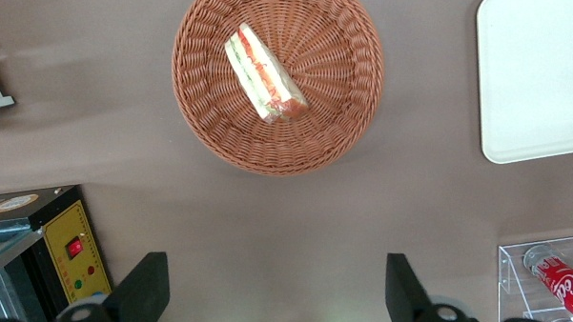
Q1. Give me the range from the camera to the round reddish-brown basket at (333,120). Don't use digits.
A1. fifty-seven centimetres

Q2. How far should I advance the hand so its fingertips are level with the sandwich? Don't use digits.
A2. thirty-two centimetres

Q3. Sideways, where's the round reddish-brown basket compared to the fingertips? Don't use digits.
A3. right by five centimetres

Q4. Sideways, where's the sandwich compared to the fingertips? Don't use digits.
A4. left by four centimetres

